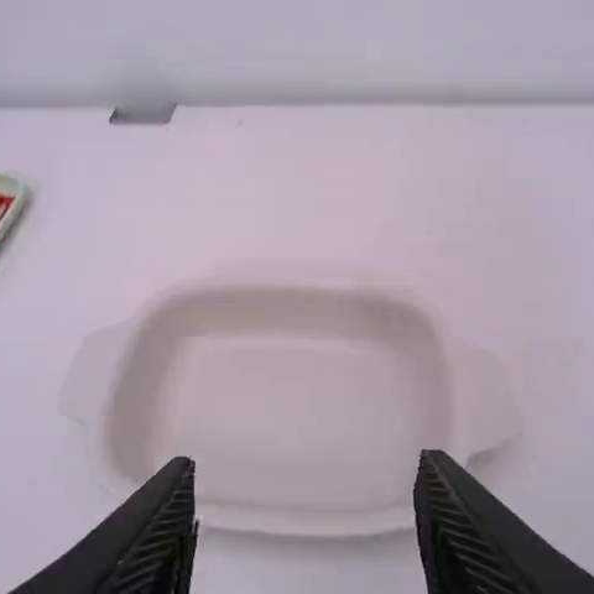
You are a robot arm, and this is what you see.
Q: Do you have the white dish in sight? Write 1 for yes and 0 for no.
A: 1
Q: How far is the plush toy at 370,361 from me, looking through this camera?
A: no plush toy in view
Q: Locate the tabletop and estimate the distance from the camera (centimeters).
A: 552,186, 40.1cm
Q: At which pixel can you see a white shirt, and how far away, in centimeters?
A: no white shirt in view
